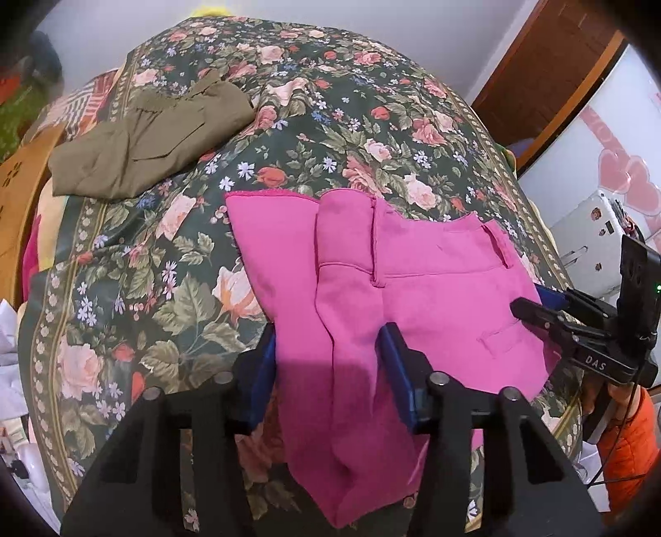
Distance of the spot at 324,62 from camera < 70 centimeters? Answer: Yes
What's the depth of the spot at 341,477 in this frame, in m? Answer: It's 0.085 meters away.
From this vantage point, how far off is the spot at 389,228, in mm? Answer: Maybe 154 millimeters.
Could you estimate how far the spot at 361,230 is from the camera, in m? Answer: It's about 0.143 meters away.
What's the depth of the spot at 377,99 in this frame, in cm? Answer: The spot at 377,99 sits about 29.3 centimeters away.
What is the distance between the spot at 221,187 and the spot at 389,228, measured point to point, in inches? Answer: Around 4.8 inches, point to point.
